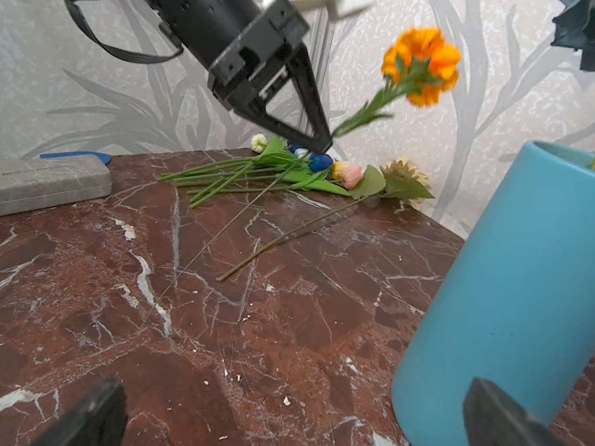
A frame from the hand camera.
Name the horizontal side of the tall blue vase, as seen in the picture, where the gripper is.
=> left
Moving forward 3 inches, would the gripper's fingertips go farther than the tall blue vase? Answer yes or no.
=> no
